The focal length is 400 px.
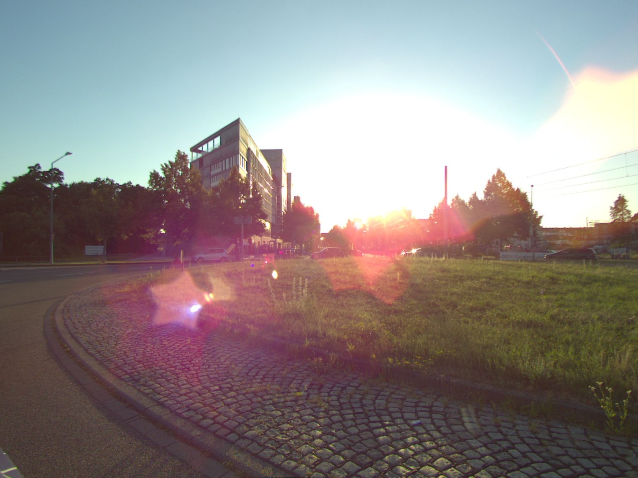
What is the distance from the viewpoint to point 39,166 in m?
65.7

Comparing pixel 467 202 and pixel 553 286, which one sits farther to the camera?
pixel 467 202

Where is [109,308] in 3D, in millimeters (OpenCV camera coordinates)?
(-4622, 1488, 8468)

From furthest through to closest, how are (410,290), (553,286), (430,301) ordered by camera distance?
(553,286)
(410,290)
(430,301)

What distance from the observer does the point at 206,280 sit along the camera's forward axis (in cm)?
1380

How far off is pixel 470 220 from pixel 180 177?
50.3 metres

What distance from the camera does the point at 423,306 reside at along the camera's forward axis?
7.67 meters

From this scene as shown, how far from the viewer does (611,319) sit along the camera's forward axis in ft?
20.6

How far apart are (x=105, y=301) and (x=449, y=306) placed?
7.93 m

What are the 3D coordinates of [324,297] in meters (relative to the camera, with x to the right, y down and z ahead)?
(0.12, 1.29, 9.08)

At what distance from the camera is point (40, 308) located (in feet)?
30.1

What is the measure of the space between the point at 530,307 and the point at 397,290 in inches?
124

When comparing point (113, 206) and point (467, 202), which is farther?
point (467, 202)

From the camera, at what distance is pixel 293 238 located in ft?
233

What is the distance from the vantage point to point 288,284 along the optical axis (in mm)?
11634

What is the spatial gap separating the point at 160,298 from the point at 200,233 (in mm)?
39473

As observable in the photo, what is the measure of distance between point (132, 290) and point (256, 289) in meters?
4.21

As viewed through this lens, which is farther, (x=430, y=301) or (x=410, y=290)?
(x=410, y=290)

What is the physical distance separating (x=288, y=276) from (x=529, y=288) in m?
7.48

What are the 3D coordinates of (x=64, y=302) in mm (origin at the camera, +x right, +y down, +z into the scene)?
(-6497, 1585, 9729)

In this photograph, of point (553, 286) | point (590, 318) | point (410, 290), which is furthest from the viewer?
point (553, 286)

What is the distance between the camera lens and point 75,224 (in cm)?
6882

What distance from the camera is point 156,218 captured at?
46.6 metres
